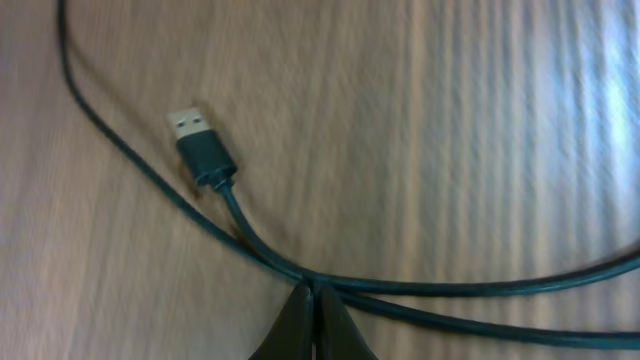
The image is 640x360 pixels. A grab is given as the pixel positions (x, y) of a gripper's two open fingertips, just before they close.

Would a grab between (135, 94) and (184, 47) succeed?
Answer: No

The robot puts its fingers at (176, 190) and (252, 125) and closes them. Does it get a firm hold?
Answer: Yes

